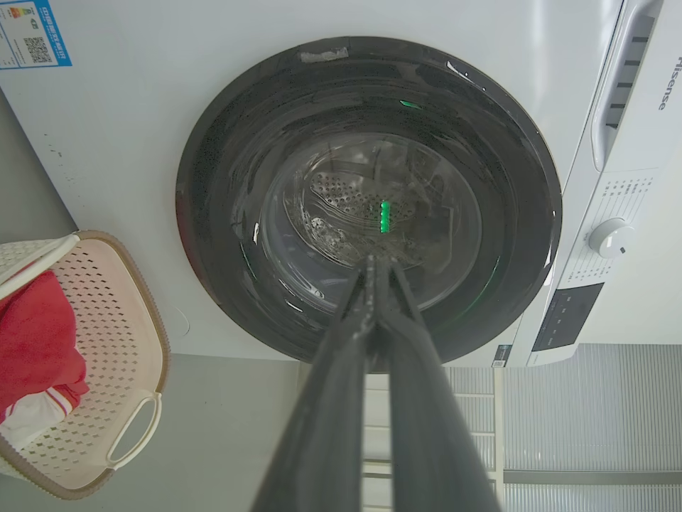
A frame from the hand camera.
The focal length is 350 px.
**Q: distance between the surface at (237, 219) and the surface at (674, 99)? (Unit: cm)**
56.4 centimeters

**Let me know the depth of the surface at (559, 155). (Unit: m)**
0.385 meters

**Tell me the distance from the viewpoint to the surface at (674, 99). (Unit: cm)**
34.1 centimeters

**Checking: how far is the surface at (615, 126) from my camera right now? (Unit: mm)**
363 millimeters

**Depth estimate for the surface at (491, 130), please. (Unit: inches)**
14.1 inches

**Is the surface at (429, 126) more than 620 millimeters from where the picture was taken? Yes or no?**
no

